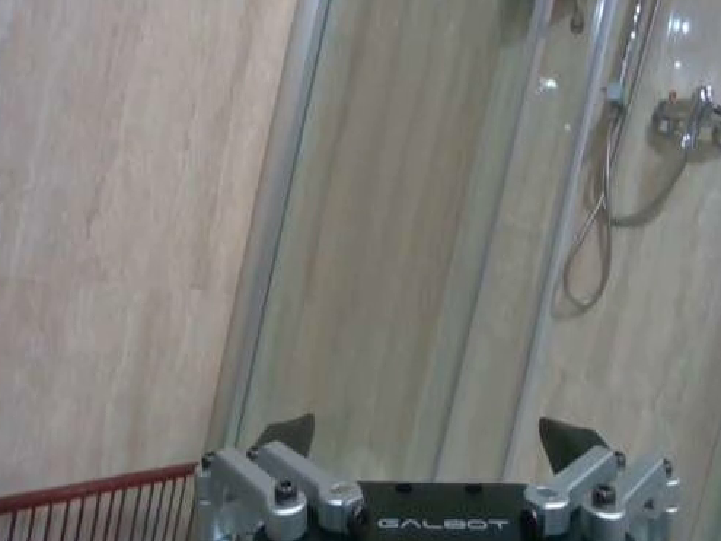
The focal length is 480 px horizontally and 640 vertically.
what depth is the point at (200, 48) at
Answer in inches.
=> About 25.2 in.
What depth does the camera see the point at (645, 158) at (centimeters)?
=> About 115.3 cm.
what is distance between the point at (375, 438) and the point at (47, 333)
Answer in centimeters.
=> About 40.0 cm.
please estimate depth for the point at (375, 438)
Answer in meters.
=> About 0.652 m.
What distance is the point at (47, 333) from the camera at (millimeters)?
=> About 569 mm.
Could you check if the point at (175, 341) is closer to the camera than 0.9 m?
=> Yes.
